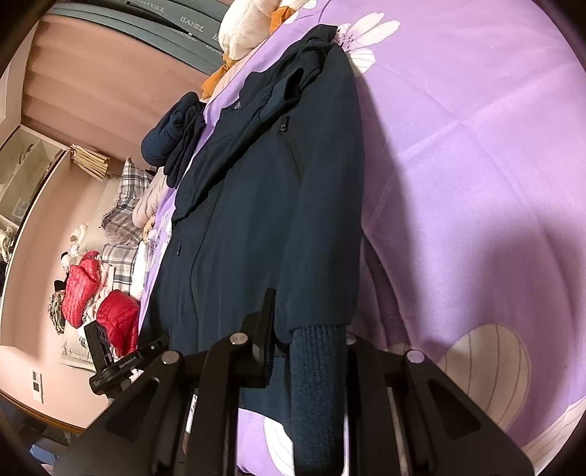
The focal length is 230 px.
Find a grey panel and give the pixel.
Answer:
(190,24)

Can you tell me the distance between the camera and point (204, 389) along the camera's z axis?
0.164ft

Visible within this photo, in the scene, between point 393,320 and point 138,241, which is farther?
point 138,241

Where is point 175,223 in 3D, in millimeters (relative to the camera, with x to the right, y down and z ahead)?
(-286, -38, 489)

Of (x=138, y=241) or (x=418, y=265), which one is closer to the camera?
(x=418, y=265)

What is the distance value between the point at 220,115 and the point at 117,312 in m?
0.800

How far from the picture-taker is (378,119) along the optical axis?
0.142 m

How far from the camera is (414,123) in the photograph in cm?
11.7

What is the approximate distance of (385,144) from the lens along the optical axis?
0.430ft

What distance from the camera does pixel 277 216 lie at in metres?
0.178

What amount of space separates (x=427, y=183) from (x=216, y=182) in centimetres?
33.3

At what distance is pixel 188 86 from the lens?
3.537 feet

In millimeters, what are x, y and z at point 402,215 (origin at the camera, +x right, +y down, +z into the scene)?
(57, -12, 108)

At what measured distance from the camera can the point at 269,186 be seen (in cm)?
20.0

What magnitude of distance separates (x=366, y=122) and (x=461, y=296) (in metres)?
0.140

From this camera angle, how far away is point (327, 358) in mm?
64

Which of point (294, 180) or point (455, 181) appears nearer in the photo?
point (455, 181)

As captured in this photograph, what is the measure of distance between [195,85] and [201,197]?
1.237m
